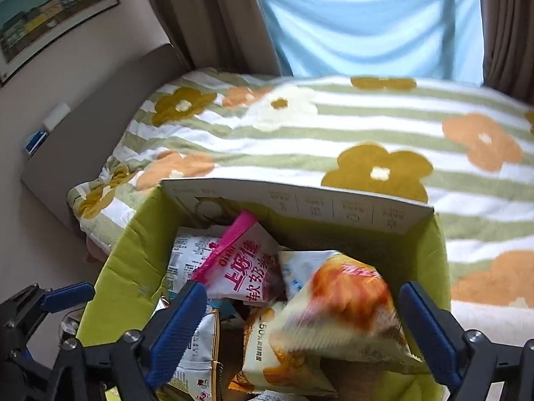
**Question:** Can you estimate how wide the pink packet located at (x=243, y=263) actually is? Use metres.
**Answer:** approximately 0.077 metres

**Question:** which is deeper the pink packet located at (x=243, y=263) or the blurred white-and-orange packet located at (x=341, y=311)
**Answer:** the pink packet

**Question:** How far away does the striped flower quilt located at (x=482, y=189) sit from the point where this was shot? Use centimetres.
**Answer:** approximately 50.9 centimetres

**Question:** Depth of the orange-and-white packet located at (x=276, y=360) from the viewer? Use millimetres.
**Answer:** approximately 190 millimetres

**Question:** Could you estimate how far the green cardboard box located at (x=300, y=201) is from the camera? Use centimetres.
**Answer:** approximately 22.7 centimetres

